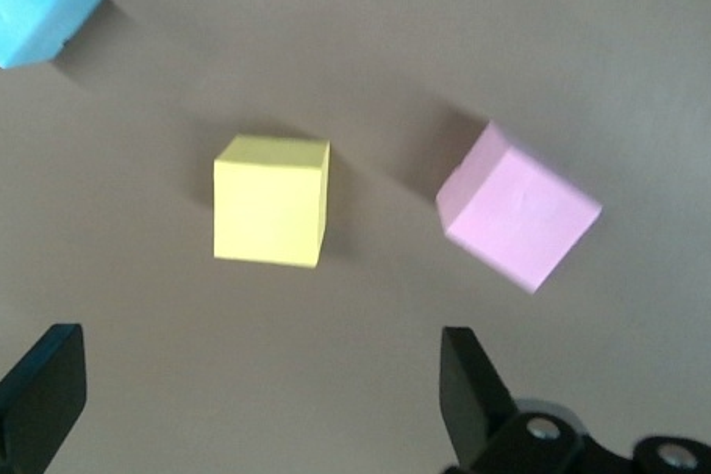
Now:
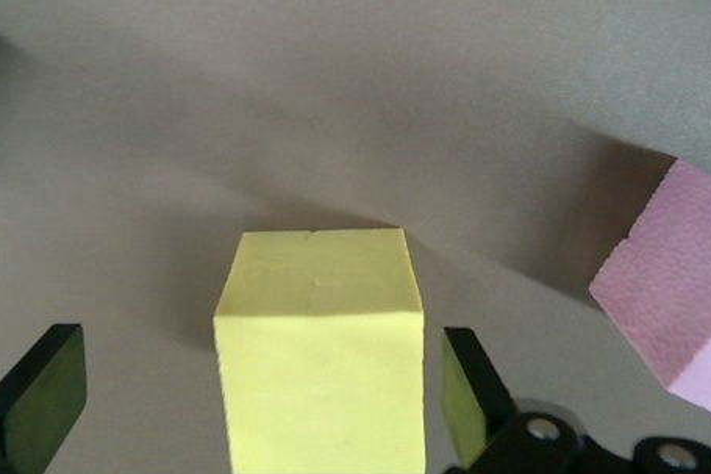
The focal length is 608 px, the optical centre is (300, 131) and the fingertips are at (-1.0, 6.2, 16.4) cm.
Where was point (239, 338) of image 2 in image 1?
[226, 174]
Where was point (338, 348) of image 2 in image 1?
[277, 184]
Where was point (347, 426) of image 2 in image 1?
[278, 231]
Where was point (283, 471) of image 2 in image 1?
[241, 255]
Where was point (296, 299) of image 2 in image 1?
[259, 158]
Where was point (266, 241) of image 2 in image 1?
[250, 138]
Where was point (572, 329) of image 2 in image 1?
[423, 219]
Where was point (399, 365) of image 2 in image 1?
[307, 197]
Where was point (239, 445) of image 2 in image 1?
[219, 238]
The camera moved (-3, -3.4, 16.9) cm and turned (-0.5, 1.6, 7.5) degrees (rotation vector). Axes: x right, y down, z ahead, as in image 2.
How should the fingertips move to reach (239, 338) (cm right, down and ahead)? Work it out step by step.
Match in image 1: (226, 174)
Lens distortion: small
Without the rotation = (226, 174) rotated by (0.5, -1.6, -7.5) degrees = (215, 179)
Shift in y = 179 − 338 = -159 px
Pixels from centre = 179 − 131 = 48 px
Depth = (focal length × move down − pixels from centre × move ahead) / shift = (608 × (-3.4) − 48 × 16.9) / (-159) = (-2067.2 − 811.2) / (-159) = -2878.4 / (-159) = 18.1 cm
Right of the camera = (x − centre x) × depth / focal length = (239 − 300) × 18.1 / 608 = -1.8 cm
Down from the camera = (y − centre y) × depth / focal length = (338 − 131) × 18.1 / 608 = 6.2 cm
Offset = (right, down, depth) − fingertips = (-1.8, 6.2, 18.1) − (-1.0, 6.2, 16.4) = (-0.8, 0.0, 1.7) cm
Would the fingertips close on that exact spot? no
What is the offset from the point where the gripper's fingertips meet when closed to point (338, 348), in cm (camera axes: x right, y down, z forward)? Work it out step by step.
Match in image 1: (277, 184)
Lens distortion: small
Without the rotation = (277, 184) rotated by (0.5, -1.6, -7.5) degrees = (267, 182)
Shift in y = 182 − 348 = -166 px
Pixels from centre = 182 − 131 = 51 px
Depth = (focal length × move down − pixels from centre × move ahead) / shift = (608 × (-3.4) − 51 × 16.9) / (-166) = (-2067.2 − 861.9) / (-166) = -2929.1 / (-166) = 17.6 cm
Right of the camera = (x − centre x) × depth / focal length = (338 − 300) × 17.6 / 608 = 1.1 cm
Down from the camera = (y − centre y) × depth / focal length = (348 − 131) × 17.6 / 608 = 6.3 cm
Offset = (right, down, depth) − fingertips = (1.1, 6.3, 17.6) − (-1.0, 6.2, 16.4) = (2.1, 0.1, 1.2) cm
Would the fingertips close on that exact spot? maybe
